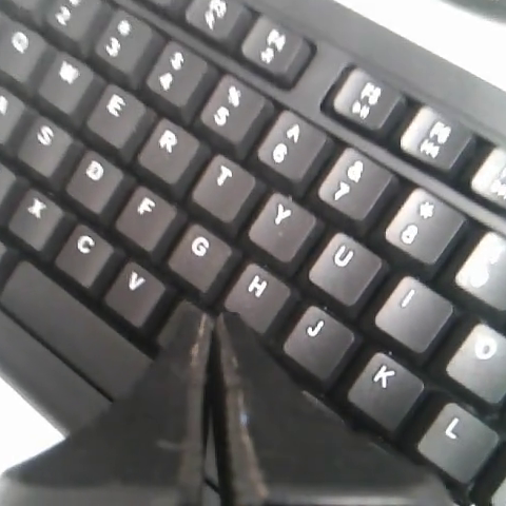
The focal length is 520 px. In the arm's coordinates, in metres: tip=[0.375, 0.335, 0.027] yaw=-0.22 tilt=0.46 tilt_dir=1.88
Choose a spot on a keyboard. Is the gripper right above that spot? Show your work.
Keyboard: at (93, 168)
Spot straight below the gripper: (228, 360)
Offset right in the picture: about -0.041 m
Offset up in the picture: about 0.052 m
Picture right, in the arm's axes = (cos(yaw), sin(yaw)) = (cos(-0.22), sin(-0.22)) = (0.976, -0.218)
Picture up, in the arm's axes = (-sin(yaw), cos(yaw)) = (0.218, 0.976)
Move = offset right * picture right + offset up * picture up = -0.041 * (0.976, -0.218) + 0.052 * (0.218, 0.976) = (-0.029, 0.060) m
Goal = tip + move = (0.375, 0.335) + (-0.029, 0.060) = (0.346, 0.395) m
Distance to move = sqrt((-0.029)^2 + 0.060^2) = 0.067 m
Lined up (within 0.02 m)? 0.067 >= 0.02, so no
